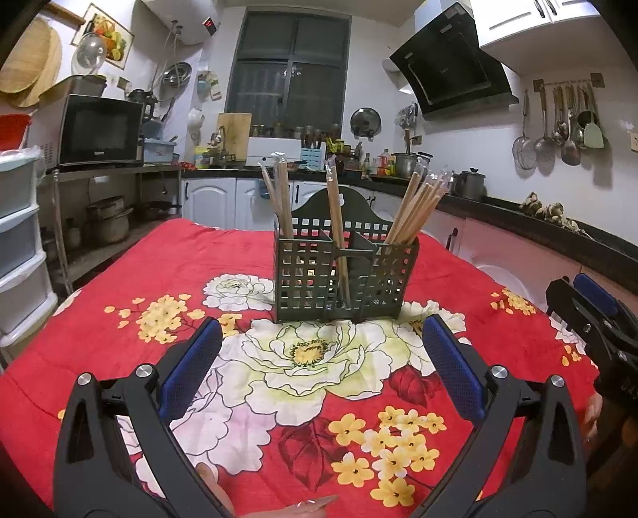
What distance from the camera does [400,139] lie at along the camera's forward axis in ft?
6.594

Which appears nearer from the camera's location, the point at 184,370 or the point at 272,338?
the point at 184,370

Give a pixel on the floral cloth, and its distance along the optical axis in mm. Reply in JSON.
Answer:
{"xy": [160, 263], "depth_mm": 381}

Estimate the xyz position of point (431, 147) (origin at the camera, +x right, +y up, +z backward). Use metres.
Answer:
(0.844, 0.795, -1.581)

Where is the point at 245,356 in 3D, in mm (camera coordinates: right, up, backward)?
(-70, -99, -215)

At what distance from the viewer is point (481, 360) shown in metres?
0.070

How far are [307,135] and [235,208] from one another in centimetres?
101.2

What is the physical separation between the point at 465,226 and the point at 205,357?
70.3 centimetres

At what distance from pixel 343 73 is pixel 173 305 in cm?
258.3

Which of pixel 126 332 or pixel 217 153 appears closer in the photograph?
pixel 126 332

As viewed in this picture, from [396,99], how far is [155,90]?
7.245 ft

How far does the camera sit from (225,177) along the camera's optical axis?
62.38 inches

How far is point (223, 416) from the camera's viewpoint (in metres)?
0.147

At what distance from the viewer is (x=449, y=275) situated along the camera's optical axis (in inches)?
17.78

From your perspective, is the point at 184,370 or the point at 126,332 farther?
the point at 126,332

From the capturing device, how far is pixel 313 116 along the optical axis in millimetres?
2114

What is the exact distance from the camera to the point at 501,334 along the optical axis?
266 mm

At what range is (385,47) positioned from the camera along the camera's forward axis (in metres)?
1.836
